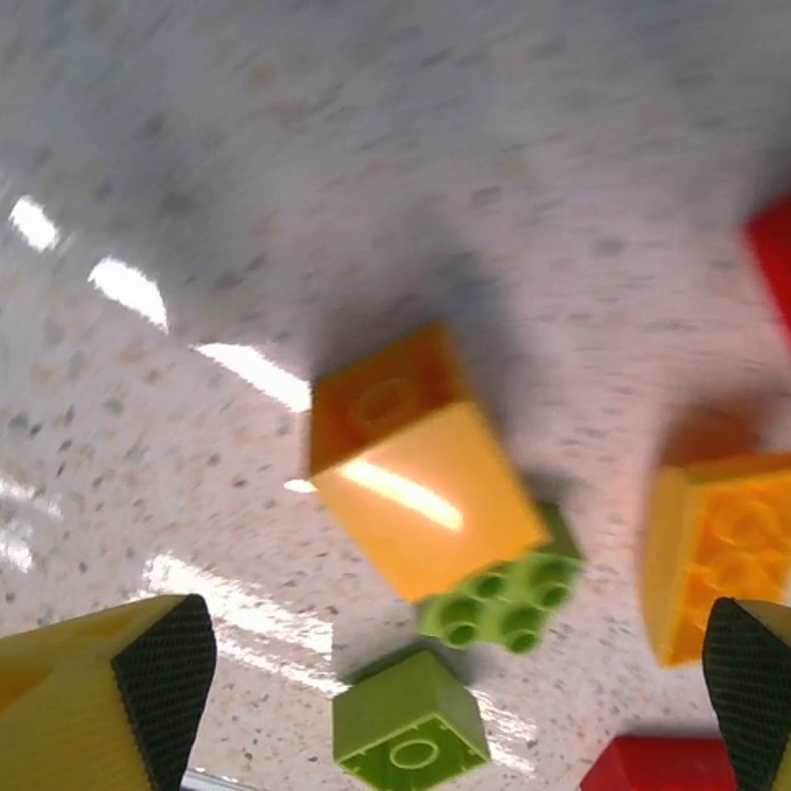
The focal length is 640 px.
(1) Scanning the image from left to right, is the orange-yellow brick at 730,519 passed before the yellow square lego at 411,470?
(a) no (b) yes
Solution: a
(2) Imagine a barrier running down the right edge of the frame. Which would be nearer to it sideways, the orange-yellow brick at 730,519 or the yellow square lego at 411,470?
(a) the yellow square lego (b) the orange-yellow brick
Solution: b
